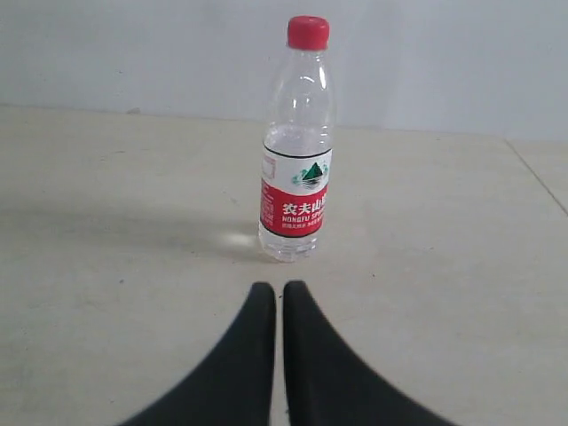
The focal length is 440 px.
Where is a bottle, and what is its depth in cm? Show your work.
Pixel: (296, 157)
Edge pixels: (265, 135), (331, 142)
Apparent size = √((331 − 265)² + (142 − 135)²) = 66 px
Actual size ≈ 5.8 cm
Distance = focal length × actual size ÷ apparent size = 440 × 5.8 ÷ 66 = 38.7 cm
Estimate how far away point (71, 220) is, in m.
0.477
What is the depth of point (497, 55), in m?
0.631
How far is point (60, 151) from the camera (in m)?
0.593
